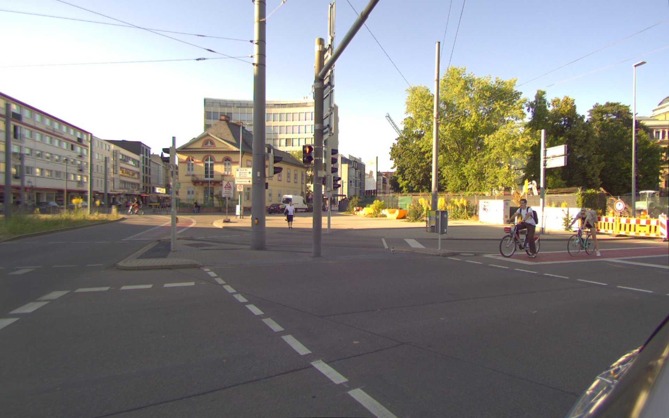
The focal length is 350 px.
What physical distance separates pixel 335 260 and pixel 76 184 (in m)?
80.6

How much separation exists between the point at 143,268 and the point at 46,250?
4990mm

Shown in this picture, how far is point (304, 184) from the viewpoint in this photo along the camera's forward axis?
2961 inches

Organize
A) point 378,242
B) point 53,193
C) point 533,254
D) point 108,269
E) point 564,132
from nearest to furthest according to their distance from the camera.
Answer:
point 108,269
point 533,254
point 378,242
point 564,132
point 53,193

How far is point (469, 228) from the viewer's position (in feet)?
69.4

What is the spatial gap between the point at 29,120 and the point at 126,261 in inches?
2559

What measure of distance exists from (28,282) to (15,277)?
2.22ft

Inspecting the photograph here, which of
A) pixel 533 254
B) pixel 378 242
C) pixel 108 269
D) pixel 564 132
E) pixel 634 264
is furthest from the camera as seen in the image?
pixel 564 132

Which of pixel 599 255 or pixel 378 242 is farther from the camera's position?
pixel 378 242

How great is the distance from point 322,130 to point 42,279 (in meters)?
7.19

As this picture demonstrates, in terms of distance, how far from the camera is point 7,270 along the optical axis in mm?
7354

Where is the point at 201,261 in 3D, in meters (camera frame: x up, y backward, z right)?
(-1.36, -8.69, -3.22)

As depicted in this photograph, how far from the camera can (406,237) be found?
16.9 metres

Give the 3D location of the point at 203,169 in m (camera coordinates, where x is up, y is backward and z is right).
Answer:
(5.24, -52.45, -19.17)

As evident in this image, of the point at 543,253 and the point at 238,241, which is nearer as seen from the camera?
the point at 543,253

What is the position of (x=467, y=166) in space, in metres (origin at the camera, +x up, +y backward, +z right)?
(5.26, -48.93, 19.40)

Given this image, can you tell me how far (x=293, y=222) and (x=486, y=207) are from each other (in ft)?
52.8

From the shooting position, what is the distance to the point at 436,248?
36.7 feet

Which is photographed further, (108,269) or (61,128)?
(61,128)

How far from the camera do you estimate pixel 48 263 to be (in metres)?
8.03

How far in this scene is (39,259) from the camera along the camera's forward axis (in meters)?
8.67

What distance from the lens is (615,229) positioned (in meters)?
19.1

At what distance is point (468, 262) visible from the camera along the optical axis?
29.5 feet
